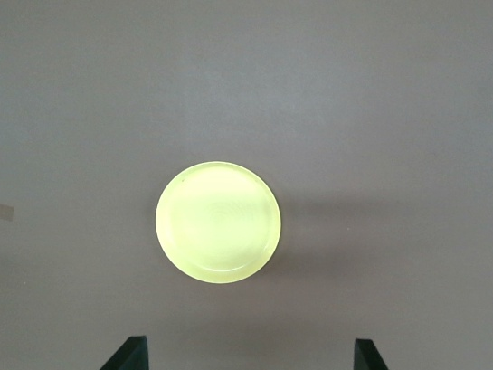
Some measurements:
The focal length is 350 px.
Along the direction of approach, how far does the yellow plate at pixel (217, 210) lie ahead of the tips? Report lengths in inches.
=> Around 14.7 in to go.
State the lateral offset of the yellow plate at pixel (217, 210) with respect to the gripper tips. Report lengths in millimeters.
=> Roughly 76 mm left.
